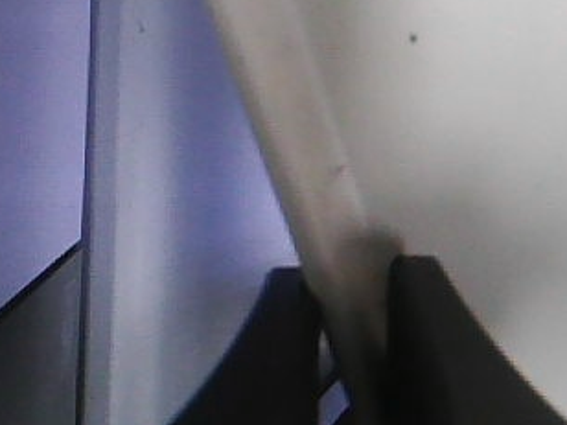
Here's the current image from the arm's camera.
Q1. What depth would a depth sensor at the camera report for the spot at pixel (28, 102) (inches)?
A1. 40.2 inches.

Q2. Guess how far the spot at pixel (267, 370) is from the lens. In inches, please.
A2. 3.6 inches.

Q3. So how far is the spot at pixel (28, 102) from the spot at pixel (420, 278) (inches)?
A3. 38.0 inches.

Q4. Please tell me the depth of the spot at pixel (503, 80) as seen from the camera. In inches, please.
A4. 4.9 inches.

